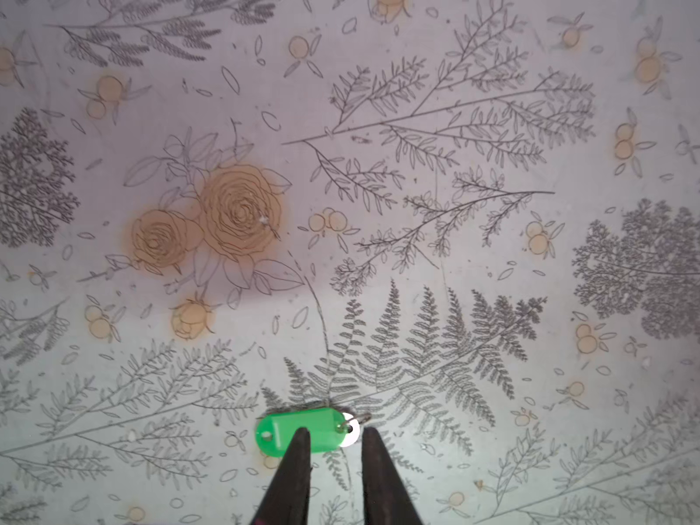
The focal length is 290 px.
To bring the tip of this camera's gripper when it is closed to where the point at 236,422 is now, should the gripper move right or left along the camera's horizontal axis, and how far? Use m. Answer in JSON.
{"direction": "left", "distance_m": 0.055}

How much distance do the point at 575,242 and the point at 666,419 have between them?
0.114 metres

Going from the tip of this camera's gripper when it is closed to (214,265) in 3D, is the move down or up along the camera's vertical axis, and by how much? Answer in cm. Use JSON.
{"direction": "up", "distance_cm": 5.3}

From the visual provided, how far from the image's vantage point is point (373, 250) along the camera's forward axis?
15.1 centimetres

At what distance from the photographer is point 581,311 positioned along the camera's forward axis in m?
0.164

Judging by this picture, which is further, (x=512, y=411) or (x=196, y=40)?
(x=512, y=411)

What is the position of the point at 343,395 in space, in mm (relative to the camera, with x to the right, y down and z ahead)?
(-4, 67, 154)

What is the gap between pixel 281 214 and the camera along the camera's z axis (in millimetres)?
146

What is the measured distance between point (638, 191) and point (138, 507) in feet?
1.014

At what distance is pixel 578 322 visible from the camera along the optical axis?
0.164 metres

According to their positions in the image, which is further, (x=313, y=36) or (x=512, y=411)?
(x=512, y=411)

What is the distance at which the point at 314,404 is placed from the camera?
0.153 meters

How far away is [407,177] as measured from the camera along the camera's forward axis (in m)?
0.150

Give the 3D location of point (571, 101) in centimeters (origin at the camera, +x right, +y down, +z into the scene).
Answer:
(11.0, -7.5, 15.5)

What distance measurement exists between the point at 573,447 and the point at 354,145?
0.199 m

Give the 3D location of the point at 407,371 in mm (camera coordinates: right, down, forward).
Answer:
(30, 55, 157)

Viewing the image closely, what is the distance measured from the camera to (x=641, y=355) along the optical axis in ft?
0.553

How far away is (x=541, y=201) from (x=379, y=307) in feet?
0.323

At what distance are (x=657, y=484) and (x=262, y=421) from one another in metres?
0.233

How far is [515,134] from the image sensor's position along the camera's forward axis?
15.4cm

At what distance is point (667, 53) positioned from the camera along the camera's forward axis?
158 mm

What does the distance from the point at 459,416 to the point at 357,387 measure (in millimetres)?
59

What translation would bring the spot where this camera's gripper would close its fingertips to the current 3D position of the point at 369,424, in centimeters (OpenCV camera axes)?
(1.5, 2.7, 6.5)

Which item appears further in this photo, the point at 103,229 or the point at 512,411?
the point at 512,411

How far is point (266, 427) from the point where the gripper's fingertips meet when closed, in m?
0.076
